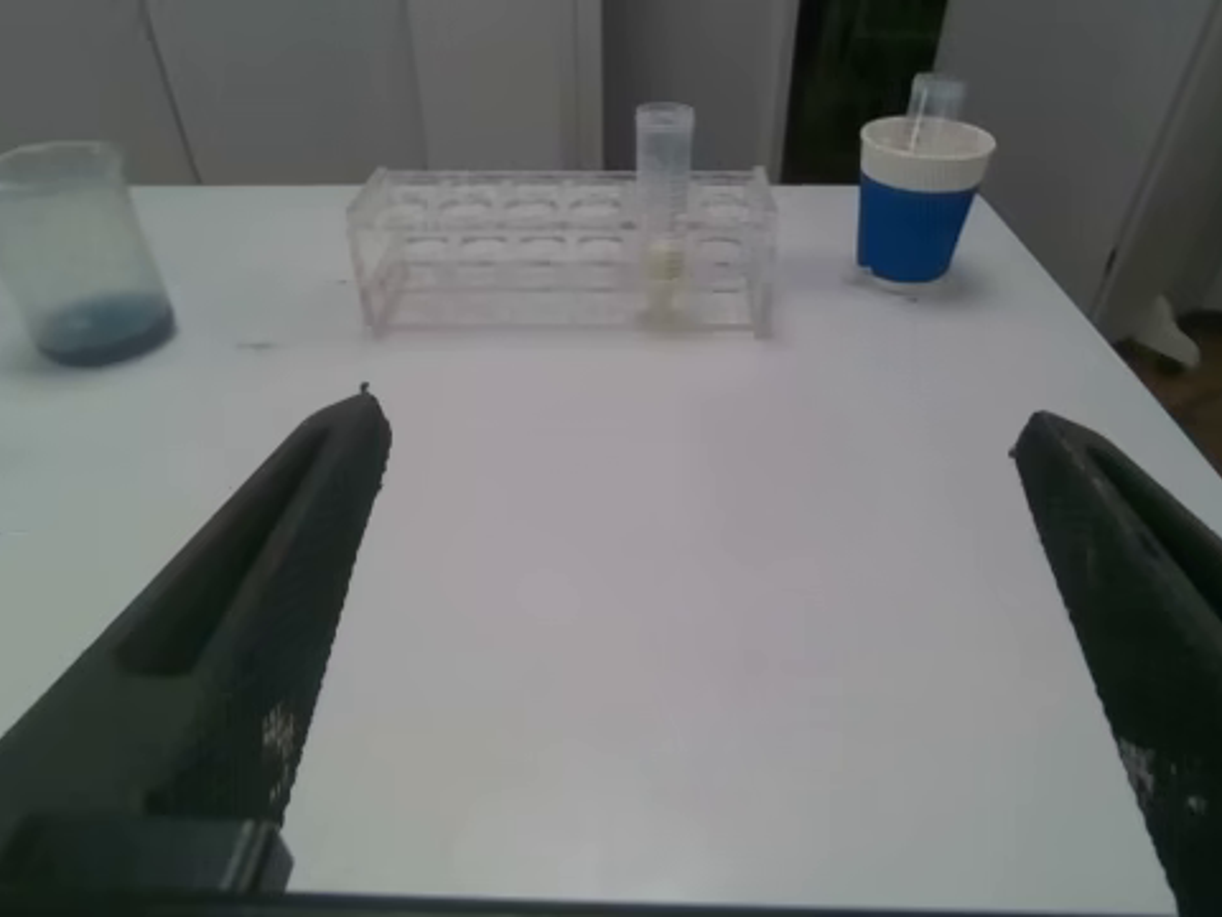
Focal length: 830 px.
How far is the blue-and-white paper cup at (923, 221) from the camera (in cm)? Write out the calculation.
Actual span ≈ 9.1 cm
Opposite edges: (920, 281), (928, 129)
Span in the image = √((928 − 920)² + (281 − 129)²) = 152 px
Distance from the camera = focal length × actual span / span in the image = 830 × 9.1 / 152 = 49.7 cm
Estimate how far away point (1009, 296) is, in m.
0.52
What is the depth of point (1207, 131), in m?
1.43
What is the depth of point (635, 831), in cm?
25.4
